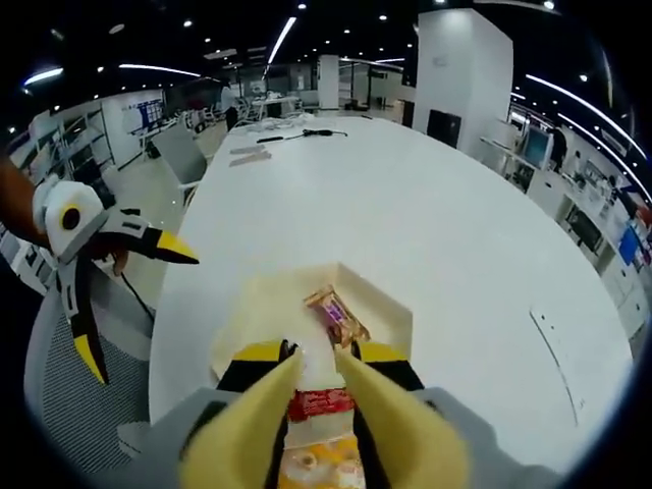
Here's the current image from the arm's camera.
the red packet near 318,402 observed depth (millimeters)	160
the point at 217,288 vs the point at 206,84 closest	point at 217,288
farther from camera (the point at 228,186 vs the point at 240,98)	point at 240,98
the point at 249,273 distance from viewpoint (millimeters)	302
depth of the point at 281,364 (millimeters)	81
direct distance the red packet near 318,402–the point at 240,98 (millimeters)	6931
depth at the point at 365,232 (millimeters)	370
